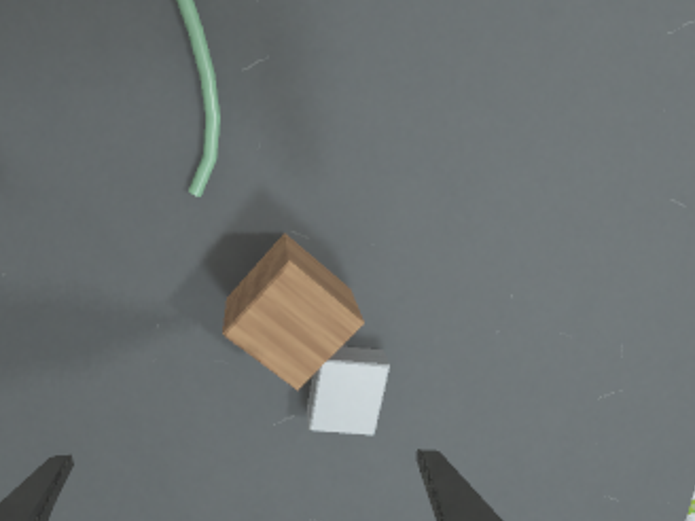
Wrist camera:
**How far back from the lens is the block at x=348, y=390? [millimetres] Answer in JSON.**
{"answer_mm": 283}

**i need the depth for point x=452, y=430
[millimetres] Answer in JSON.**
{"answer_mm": 320}

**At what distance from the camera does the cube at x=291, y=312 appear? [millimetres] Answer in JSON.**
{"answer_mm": 239}

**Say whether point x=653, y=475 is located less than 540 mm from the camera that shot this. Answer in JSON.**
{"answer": true}

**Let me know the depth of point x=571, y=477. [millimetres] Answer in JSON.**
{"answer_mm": 342}

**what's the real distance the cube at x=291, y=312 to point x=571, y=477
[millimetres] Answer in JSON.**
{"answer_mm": 210}

